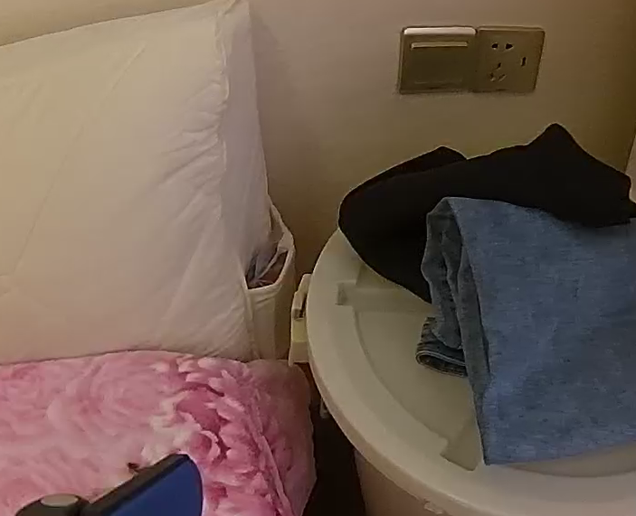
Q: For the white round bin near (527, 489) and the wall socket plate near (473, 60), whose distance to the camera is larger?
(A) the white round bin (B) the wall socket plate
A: (B) the wall socket plate
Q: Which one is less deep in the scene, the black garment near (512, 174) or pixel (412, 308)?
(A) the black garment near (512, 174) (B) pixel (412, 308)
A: (A) the black garment near (512, 174)
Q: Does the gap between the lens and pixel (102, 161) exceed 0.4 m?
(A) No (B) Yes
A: (B) Yes
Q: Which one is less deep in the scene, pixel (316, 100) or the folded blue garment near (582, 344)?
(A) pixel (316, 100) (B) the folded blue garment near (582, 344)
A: (B) the folded blue garment near (582, 344)
